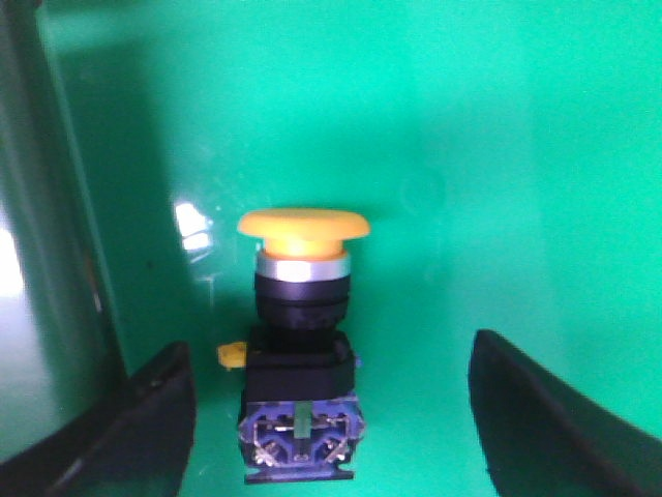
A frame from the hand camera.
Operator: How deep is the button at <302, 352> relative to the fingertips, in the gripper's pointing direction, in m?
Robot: 0.015 metres
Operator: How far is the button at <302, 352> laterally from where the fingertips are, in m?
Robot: left 0.009 metres
